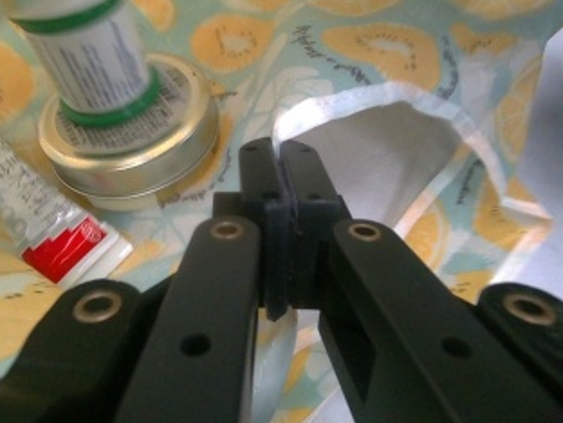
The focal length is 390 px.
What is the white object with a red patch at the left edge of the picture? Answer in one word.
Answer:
Tube
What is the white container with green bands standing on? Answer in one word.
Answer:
Tin
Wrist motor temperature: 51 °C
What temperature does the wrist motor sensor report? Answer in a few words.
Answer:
51 °C
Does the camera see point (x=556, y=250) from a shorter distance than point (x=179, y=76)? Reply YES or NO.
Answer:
NO
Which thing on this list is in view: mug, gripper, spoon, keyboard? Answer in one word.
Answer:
Gripper
